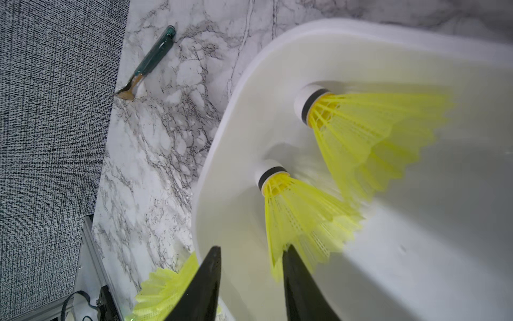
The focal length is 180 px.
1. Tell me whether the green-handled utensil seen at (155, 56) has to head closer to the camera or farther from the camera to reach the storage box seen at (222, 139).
closer
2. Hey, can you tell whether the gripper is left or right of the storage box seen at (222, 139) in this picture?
right
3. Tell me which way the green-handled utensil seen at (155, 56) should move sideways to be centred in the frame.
right
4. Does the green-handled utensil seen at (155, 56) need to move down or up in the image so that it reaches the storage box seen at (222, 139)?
down
